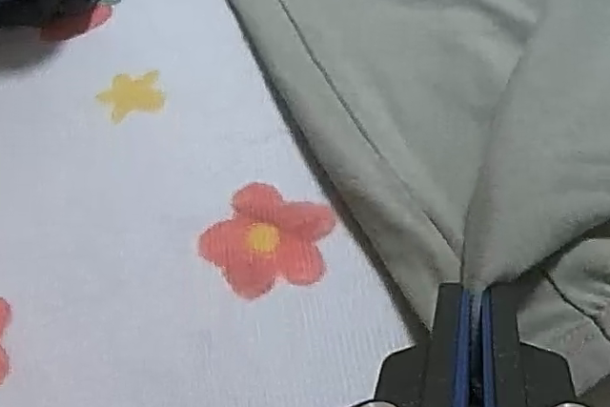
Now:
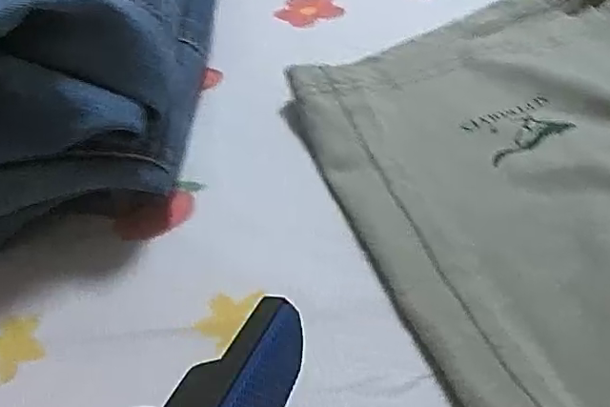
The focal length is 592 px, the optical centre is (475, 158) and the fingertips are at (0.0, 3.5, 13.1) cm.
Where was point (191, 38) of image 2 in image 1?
out of view
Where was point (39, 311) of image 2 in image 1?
out of view
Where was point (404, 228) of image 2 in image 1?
[286, 25]
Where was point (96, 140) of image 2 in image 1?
out of view
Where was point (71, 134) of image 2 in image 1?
out of view
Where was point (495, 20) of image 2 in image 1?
out of view
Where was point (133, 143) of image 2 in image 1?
out of view
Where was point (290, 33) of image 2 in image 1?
out of view
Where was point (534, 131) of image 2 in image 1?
out of view
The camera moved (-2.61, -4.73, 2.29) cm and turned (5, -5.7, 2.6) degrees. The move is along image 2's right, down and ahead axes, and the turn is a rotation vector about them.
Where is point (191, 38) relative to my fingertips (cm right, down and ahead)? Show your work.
Same point in image 1: out of view, so can't triangulate
Depth by eye ≈ 21.6 cm
Right of the camera ≈ -11.5 cm
Down from the camera ≈ -4.9 cm
From the fingertips = (right, down, depth) - fingertips = (-11.5, -4.9, 21.6) - (0.0, 3.5, 13.1) = (-11.5, -8.4, 8.5) cm
Would the fingertips close on that exact spot? no
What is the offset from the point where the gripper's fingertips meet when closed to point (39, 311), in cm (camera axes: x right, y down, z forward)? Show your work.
Same point in image 1: out of view, so can't triangulate
Depth by eye ≈ 14.2 cm
Right of the camera ≈ -13.5 cm
Down from the camera ≈ 4.7 cm
From the fingertips = (right, down, depth) - fingertips = (-13.5, 4.7, 14.2) - (0.0, 3.5, 13.1) = (-13.5, 1.2, 1.1) cm
Would the fingertips close on that exact spot? no
